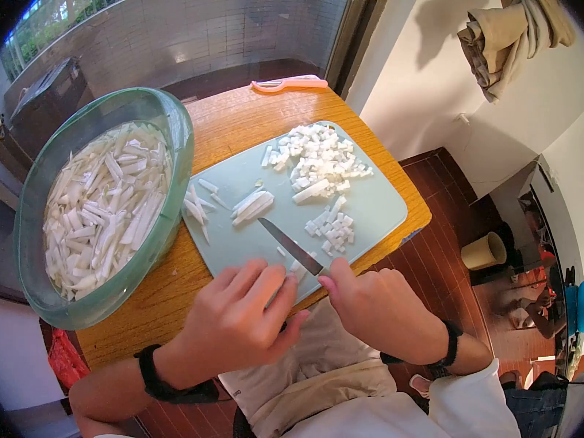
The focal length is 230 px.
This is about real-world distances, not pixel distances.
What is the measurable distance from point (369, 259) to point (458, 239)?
4.919 ft

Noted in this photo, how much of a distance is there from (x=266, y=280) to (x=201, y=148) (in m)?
0.239

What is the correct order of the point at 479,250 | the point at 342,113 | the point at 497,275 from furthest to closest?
1. the point at 497,275
2. the point at 479,250
3. the point at 342,113

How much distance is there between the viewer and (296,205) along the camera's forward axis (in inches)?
11.70

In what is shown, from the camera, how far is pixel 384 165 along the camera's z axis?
35.2cm

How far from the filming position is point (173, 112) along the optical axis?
19.8 centimetres

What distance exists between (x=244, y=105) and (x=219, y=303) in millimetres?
340

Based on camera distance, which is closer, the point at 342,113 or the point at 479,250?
the point at 342,113

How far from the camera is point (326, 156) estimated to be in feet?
1.044

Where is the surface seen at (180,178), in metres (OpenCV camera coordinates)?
(-0.097, -0.035, 0.176)

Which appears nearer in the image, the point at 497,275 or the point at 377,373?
the point at 377,373

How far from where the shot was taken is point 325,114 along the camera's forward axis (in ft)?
1.251

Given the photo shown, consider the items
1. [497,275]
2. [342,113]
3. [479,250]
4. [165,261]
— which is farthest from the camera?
[497,275]

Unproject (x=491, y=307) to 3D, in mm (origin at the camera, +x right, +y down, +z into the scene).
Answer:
(1510, 661, 1095)

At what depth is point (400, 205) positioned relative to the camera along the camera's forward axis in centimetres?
32.2

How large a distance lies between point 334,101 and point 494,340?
6.509 ft

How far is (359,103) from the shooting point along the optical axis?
60.2cm

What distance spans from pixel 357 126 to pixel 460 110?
115.7cm

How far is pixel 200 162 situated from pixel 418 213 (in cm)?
34.9

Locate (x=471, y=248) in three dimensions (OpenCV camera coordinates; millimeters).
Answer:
(1153, 181, 1102)

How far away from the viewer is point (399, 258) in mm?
1063

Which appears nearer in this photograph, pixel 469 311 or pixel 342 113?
pixel 342 113

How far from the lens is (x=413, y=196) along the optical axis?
33.8 centimetres
